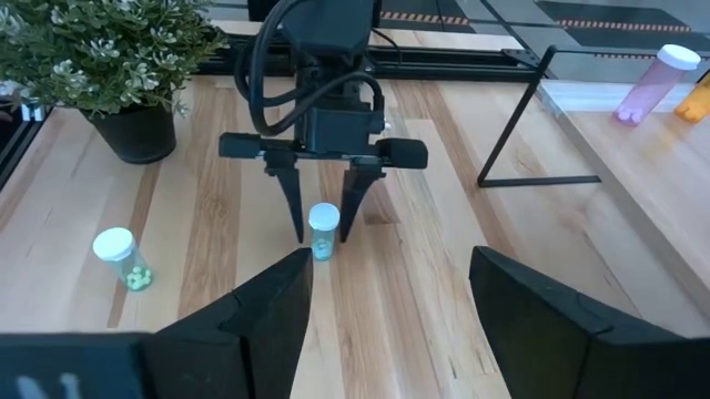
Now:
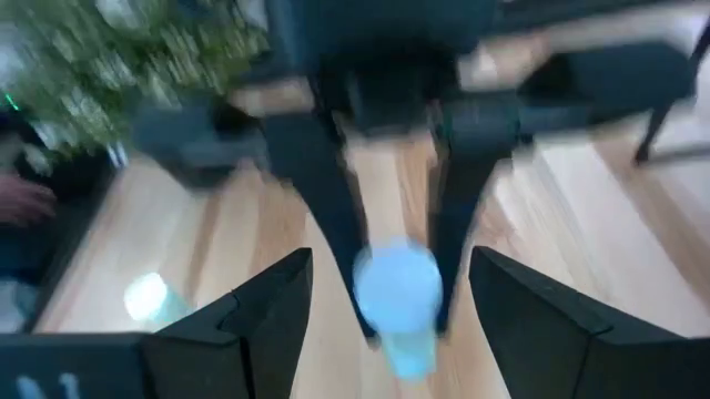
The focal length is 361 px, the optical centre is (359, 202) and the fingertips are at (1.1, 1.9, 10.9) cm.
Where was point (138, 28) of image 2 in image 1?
[130, 18]
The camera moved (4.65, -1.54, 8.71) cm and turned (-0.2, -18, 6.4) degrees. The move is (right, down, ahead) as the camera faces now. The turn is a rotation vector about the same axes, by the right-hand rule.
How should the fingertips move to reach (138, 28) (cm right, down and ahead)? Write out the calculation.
In image 1: (130, 18)
Lens distortion: small
Corrected for the turn = (130, 18) rotated by (0.2, 18, -6.4) degrees = (250, 59)
Shift in x = 250 - 138 = 112 px
Pixels from centre = 250 - 359 = -109 px
Depth = (focal length * move right - pixels from centre * move ahead) / shift = (361 * 4.65 - (-109) * 8.71) / 112 = (1678.65 - (-949.39)) / 112 = 2628.04 / 112 = 23.5 cm
Right of the camera ~ -14.7 cm
Down from the camera ~ -11.5 cm
From the fingertips = (right, down, depth) - fingertips = (-14.7, -11.5, 23.5) - (1.1, 1.9, 10.9) = (-15.8, -13.4, 12.6) cm
Between the fingers? no
